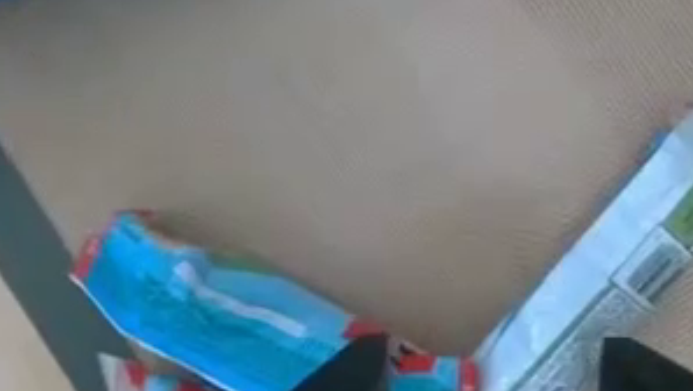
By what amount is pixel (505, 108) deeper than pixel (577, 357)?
3.5 centimetres
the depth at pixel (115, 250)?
22.6 centimetres
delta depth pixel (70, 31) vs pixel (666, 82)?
3.8 centimetres
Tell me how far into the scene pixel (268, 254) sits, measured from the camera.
24.4 centimetres
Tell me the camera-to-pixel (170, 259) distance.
22.2 centimetres
